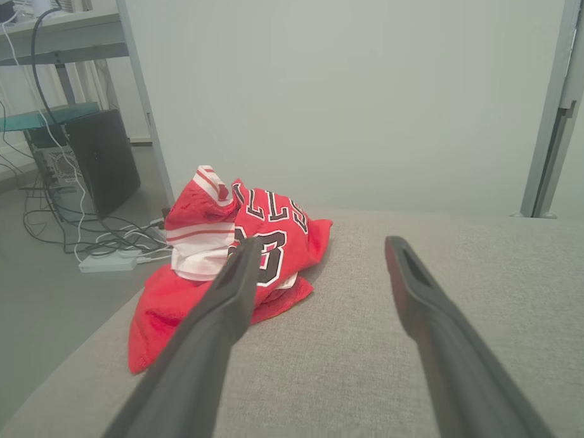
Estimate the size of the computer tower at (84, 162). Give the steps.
Actual size ≈ 42.8 cm
Opposite edges: (72, 119), (99, 217)
Apparent size = √((99 - 72)² + (217 - 119)²) = 102 px
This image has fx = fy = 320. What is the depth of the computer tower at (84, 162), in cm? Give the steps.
Depth = focal length · actual size / apparent size = 320 · 42.8 / 102 = 134.3 cm
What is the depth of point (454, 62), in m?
0.677
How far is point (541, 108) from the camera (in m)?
0.683
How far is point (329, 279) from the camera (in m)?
0.340
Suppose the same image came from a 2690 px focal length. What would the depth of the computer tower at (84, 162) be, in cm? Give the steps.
Depth = focal length · actual size / apparent size = 2690 · 42.8 / 102 = 1128.7 cm
